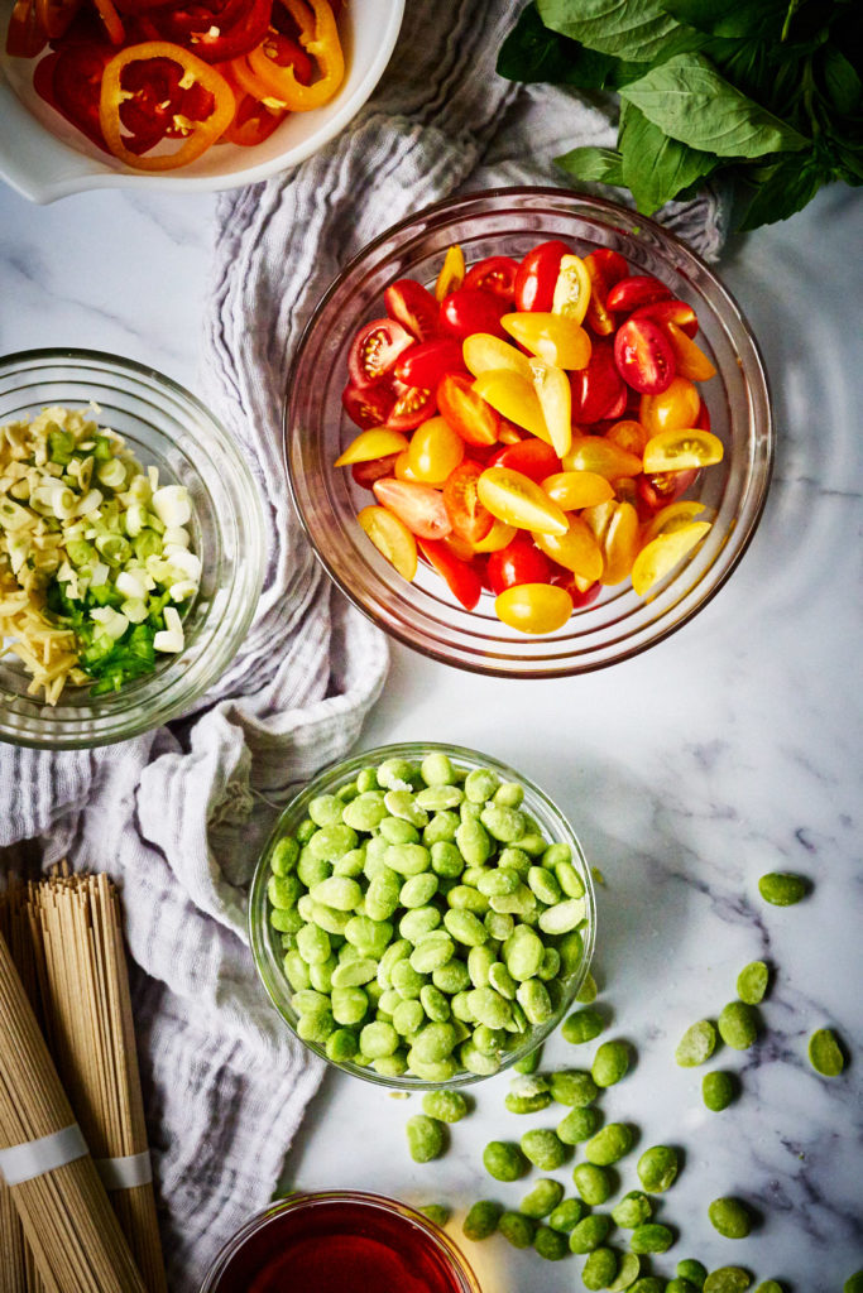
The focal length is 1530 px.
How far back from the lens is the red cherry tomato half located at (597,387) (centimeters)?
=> 47.3 cm
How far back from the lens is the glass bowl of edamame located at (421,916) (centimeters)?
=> 48.8 cm
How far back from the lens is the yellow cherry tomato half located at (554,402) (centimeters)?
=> 46.1 cm
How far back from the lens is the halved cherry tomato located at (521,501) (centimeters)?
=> 45.1 cm
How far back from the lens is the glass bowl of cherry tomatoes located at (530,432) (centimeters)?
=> 47.4 cm
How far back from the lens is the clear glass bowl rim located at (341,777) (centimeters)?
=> 51.6 cm
